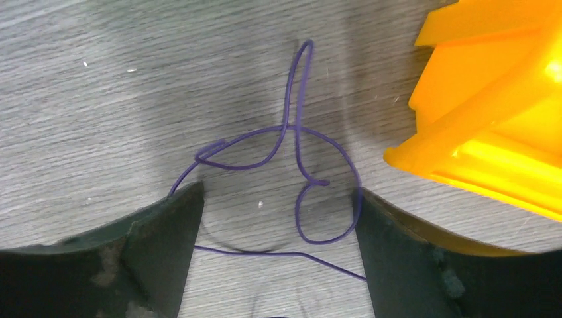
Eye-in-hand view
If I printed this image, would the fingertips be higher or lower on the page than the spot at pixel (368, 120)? Lower
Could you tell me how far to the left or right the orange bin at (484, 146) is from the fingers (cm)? Right by 7.3 cm
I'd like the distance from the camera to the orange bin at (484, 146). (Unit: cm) 9.9 cm
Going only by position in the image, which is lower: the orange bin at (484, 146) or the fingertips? The fingertips
